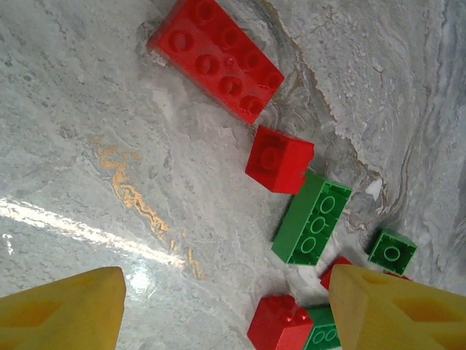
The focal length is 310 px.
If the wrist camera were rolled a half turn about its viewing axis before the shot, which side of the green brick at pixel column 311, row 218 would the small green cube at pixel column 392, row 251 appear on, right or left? Left
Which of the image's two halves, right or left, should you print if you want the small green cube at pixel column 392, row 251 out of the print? Left
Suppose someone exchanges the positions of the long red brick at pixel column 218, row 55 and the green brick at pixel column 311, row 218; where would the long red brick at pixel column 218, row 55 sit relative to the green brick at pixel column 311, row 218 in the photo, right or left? Right
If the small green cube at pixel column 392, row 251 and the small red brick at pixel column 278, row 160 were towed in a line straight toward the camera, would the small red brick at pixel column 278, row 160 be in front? Yes
